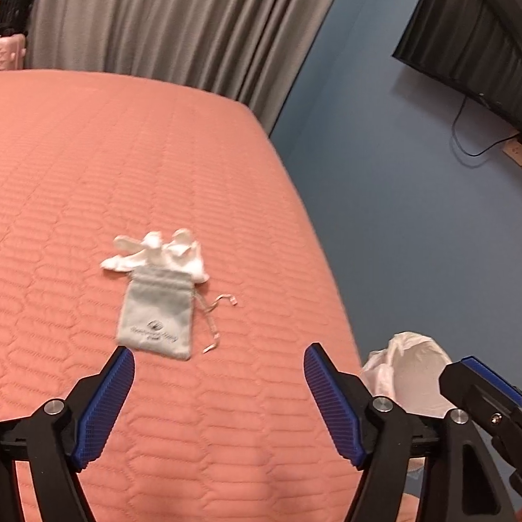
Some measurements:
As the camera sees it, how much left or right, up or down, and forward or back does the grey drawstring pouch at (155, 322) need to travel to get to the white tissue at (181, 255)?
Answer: Right by 0.023 m, up by 0.071 m, forward by 0.031 m.
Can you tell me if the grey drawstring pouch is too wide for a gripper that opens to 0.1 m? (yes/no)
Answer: No.
